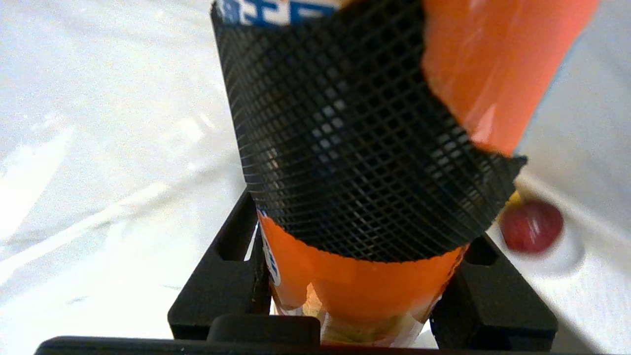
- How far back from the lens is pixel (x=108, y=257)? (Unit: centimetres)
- About 45.5 cm.
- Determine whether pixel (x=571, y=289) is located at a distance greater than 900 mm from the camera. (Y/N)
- N
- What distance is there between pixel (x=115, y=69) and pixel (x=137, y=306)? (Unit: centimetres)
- Approximately 35.5 cm.
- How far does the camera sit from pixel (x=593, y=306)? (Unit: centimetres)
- I'd estimate 40.9 cm.
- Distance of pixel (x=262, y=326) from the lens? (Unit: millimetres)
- 81 mm from the camera.
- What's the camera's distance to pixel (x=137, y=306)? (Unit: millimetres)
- Looks like 501 mm.
